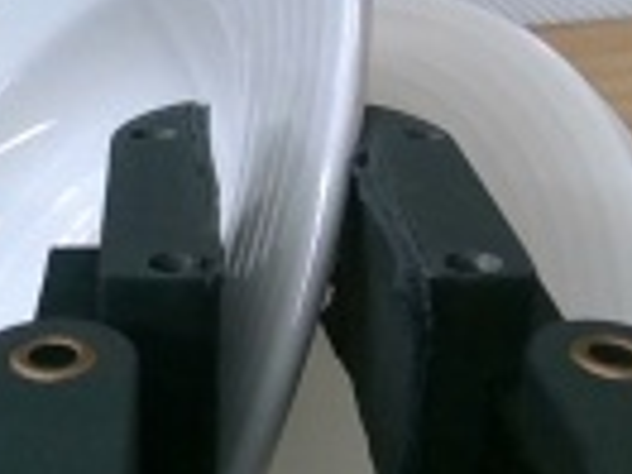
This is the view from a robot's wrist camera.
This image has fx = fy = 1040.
point (476,299) depth from viewpoint (mm):
77
point (414,165) depth from viewpoint (mm):
95
point (466,294) depth from viewpoint (mm):
77
point (117,366) depth from viewpoint (mm):
72
point (519,251) depth from viewpoint (mm):
81
point (112,462) depth from viewpoint (mm):
63
viewer distance to point (203,342) (mm):
79
